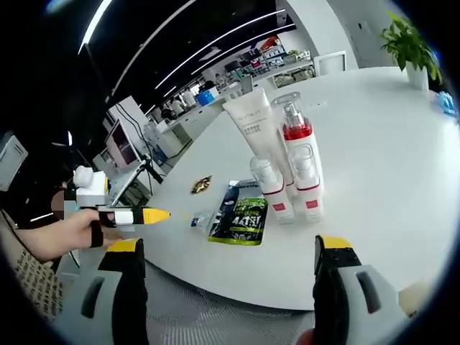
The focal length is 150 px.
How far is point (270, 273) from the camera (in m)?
0.168
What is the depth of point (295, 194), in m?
0.244
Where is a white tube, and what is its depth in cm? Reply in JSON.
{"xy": [249, 111], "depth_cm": 18.0}
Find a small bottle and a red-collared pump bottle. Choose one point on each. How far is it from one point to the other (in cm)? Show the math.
Small bottle: at (266, 172), depth ≈ 16.2 cm
Red-collared pump bottle: at (297, 131), depth ≈ 16.1 cm
Offset across the image ≈ 6.3 cm
Depth offset = 16.2 - 16.1 = 0.1 cm
Total distance = √(offset across the image² + depth offset²) = √(6.3² + 0.1²) = 6.3 cm
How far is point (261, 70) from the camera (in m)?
3.868
